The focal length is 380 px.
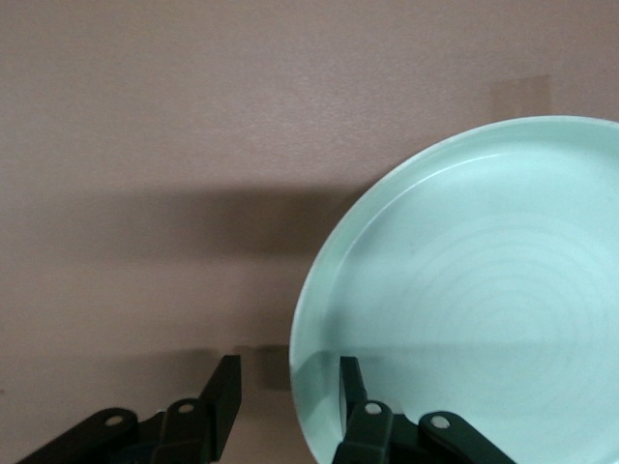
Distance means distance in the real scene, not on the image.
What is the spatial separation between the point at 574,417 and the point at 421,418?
0.355 feet

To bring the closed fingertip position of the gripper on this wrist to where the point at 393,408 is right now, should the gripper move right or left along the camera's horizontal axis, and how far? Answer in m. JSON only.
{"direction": "right", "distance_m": 0.046}

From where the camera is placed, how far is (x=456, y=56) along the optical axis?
141mm

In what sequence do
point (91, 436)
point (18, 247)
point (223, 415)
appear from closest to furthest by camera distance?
point (91, 436)
point (223, 415)
point (18, 247)

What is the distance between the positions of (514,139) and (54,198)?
184 mm

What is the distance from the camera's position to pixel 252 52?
14.1 cm

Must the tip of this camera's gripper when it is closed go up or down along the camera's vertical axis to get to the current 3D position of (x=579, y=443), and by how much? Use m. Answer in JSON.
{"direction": "down", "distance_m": 0.033}

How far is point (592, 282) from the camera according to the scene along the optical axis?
15.7cm

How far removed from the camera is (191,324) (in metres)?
0.161

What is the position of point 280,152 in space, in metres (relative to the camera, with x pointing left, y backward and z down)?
(0.012, -0.148, -0.033)

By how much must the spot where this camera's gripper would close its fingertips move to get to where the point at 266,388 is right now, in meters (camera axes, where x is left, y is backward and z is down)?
(0.010, -0.002, 0.006)

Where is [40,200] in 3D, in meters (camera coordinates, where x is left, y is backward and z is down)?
(0.111, -0.151, -0.015)

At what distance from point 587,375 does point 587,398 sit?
11 mm

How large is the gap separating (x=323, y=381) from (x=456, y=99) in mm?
127

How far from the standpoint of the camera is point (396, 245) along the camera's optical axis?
6.04 inches

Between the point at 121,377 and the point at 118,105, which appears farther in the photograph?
the point at 121,377

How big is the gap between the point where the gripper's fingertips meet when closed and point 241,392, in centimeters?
2.2

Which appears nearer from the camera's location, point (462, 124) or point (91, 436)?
point (91, 436)

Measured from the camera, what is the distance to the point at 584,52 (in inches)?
5.56

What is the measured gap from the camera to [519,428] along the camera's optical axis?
0.170 meters

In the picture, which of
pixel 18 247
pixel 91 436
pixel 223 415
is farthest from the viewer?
pixel 18 247

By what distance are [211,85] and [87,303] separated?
4.14 inches

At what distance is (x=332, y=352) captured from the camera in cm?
16.1

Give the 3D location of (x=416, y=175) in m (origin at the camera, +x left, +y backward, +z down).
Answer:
(-0.041, -0.147, -0.024)

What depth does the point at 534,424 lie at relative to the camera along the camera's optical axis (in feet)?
0.555

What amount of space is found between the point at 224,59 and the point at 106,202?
7.4 centimetres

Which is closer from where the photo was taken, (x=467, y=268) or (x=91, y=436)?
(x=91, y=436)
